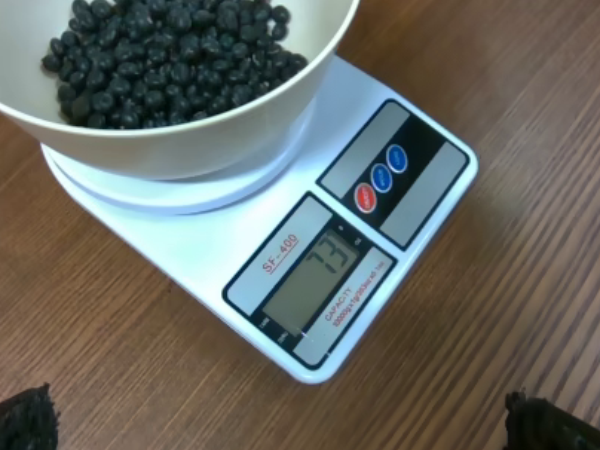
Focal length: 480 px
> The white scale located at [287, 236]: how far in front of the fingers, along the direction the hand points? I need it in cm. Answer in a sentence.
In the gripper's forward direction, the gap from the tips to the white scale located at [287, 236] measures 13.8 cm.
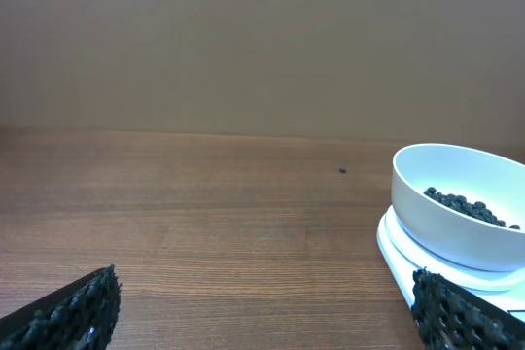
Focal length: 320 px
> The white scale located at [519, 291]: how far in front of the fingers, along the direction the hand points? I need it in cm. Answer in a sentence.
In the gripper's forward direction, the gap from the tips to the white scale located at [519, 291] measures 14.4 cm.
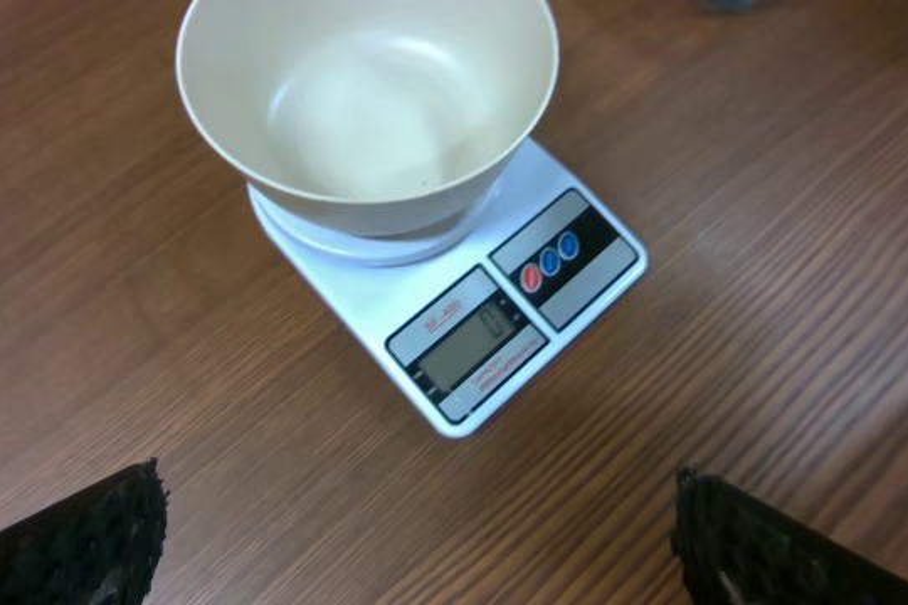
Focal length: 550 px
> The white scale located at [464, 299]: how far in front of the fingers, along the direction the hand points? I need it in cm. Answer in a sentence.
In the gripper's forward direction, the gap from the tips to the white scale located at [464, 299] measures 18.6 cm.
